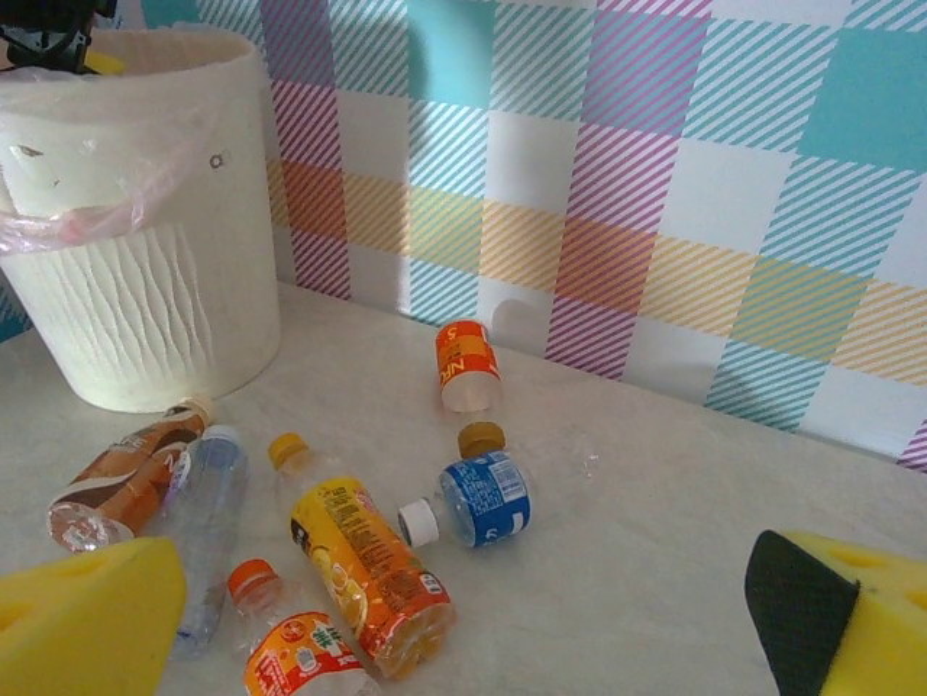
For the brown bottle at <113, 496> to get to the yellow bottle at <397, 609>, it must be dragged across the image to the right.
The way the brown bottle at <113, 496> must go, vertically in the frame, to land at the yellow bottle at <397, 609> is down.
